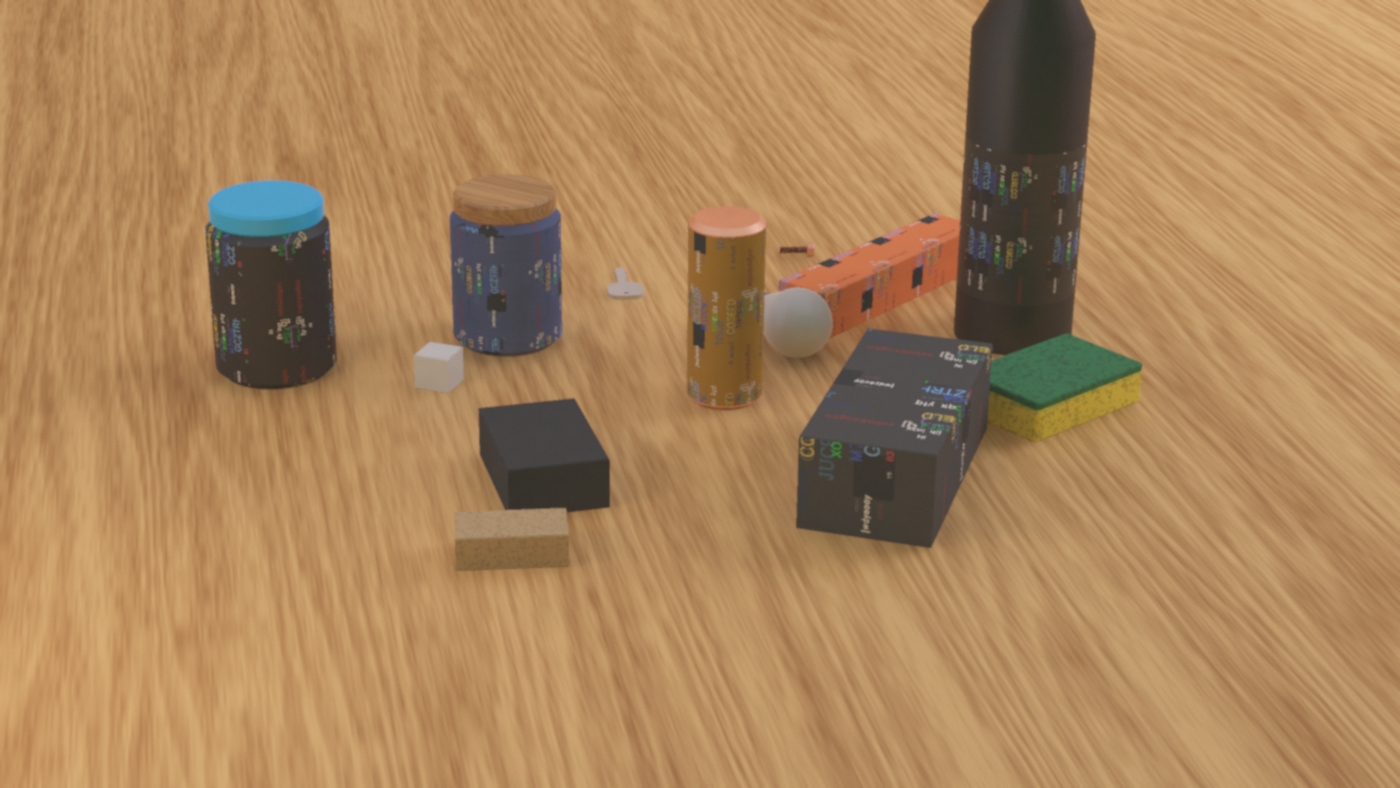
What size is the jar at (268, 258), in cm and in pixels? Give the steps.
Physical size ≈ 14.5 cm
Endpoints: (264, 181), (276, 388)
Size in the image = √((276 − 264)² + (388 − 181)²) = 207 px
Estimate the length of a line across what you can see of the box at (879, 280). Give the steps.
Physical size ≈ 5.7 cm
Endpoints: (864, 243), (892, 308)
Size in the image = √((892 − 864)² + (308 − 243)²) = 71 px
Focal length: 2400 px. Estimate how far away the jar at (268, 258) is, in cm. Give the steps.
Depth = focal length × physical size / size in the image = 2400 × 14.5 / 207 = 168.1 cm
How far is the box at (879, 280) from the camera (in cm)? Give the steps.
Depth = focal length × physical size / size in the image = 2400 × 5.7 / 71 = 192.7 cm
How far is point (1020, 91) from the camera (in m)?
1.68
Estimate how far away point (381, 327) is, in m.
1.79
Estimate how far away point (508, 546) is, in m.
1.44
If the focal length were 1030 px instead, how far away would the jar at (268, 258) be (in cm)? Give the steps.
Depth = focal length × physical size / size in the image = 1030 × 14.5 / 207 = 72.1 cm
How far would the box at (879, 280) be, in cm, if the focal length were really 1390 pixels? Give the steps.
Depth = focal length × physical size / size in the image = 1390 × 5.7 / 71 = 111.6 cm
